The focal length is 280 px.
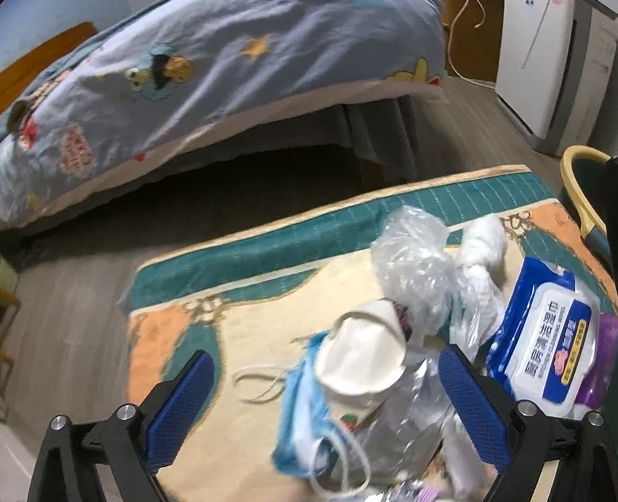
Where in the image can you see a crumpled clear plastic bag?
(412, 254)

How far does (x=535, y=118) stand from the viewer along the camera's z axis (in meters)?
0.602

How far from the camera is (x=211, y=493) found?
14.6 centimetres

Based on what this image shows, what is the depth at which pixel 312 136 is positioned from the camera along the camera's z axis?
48.6 centimetres

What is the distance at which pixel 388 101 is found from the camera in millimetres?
418

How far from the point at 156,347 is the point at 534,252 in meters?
0.383

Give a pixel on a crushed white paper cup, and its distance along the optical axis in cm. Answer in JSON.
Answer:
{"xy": [359, 360], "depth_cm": 13.9}

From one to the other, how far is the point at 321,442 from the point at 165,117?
0.548m

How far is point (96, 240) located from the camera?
29.56 inches

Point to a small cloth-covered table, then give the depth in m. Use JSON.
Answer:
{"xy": [180, 328], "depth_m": 0.240}

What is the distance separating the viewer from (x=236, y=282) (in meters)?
0.256

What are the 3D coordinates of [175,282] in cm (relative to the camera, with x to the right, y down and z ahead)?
(-13.7, 3.0, 26.6)

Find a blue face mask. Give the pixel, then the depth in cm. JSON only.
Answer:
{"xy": [302, 410], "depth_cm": 14.8}

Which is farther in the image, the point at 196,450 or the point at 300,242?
the point at 300,242

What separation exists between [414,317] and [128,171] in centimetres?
63.0

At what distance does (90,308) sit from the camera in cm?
59.0

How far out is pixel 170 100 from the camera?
0.421 meters

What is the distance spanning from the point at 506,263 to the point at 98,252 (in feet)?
3.215

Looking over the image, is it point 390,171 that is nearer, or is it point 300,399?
point 300,399

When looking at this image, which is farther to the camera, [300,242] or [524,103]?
[524,103]

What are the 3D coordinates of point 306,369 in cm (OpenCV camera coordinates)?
(-0.3, 7.8, 17.5)
